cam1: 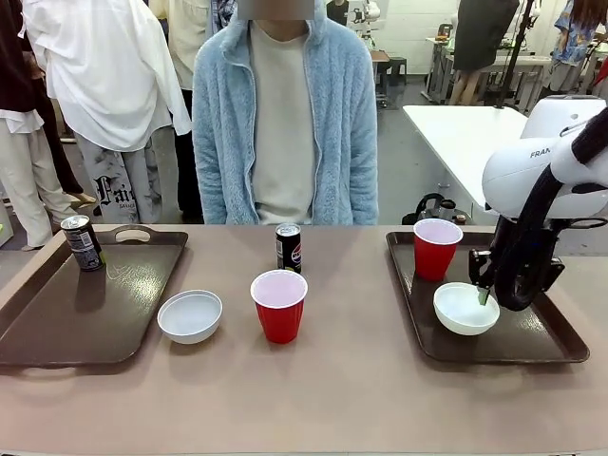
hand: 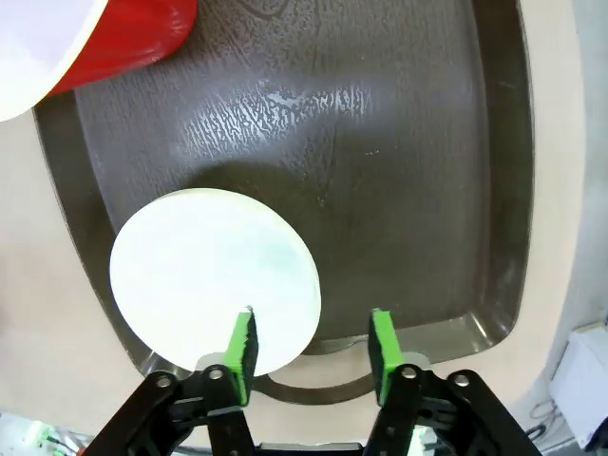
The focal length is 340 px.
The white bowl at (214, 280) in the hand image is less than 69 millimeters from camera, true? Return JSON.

{"estimate": false}

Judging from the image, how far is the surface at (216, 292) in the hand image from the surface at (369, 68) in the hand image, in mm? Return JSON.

{"estimate_mm": 142}

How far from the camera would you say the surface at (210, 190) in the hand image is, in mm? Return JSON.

{"estimate_mm": 146}

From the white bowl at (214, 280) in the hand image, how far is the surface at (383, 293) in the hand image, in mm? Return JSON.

{"estimate_mm": 119}

